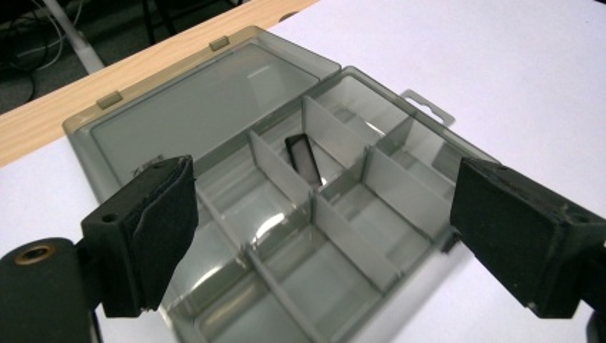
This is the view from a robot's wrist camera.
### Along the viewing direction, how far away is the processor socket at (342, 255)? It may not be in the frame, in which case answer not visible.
not visible

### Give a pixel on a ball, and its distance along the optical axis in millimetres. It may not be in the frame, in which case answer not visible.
not visible

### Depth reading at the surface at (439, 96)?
Roughly 274 mm.

